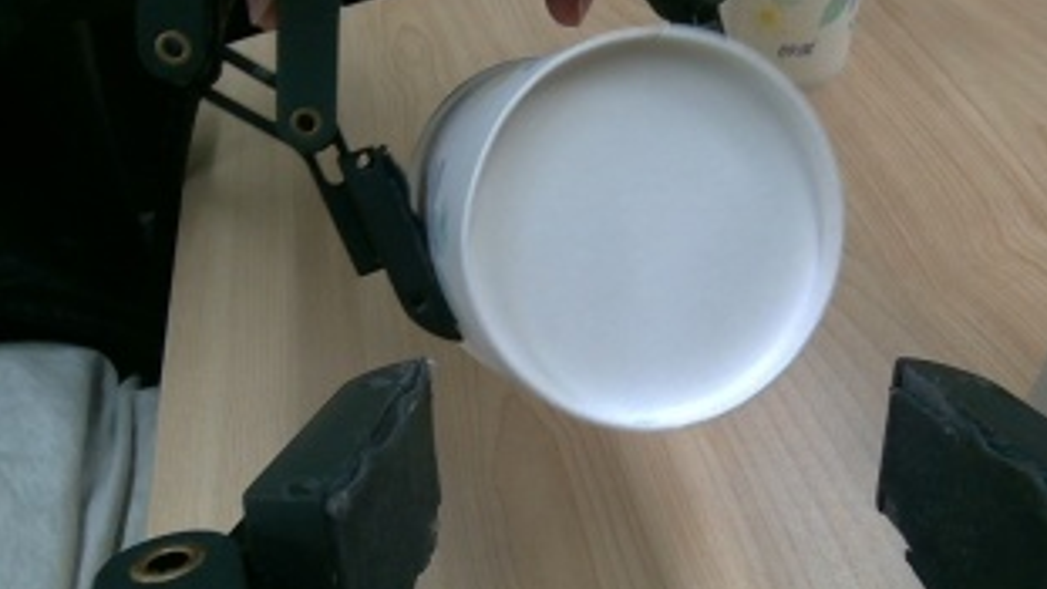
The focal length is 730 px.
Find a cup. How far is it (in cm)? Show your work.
Position in the image: (631, 173)
Edges: (585, 40), (696, 422)
Size in pixels = sqrt((696 - 585)^2 + (422 - 40)^2) = 398 px
Physical size ≈ 5.9 cm
Depth = focal length * physical size / size in pixels = 730 * 5.9 / 398 = 10.8 cm
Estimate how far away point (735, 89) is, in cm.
10.8
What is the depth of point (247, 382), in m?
0.271
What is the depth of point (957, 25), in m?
0.330
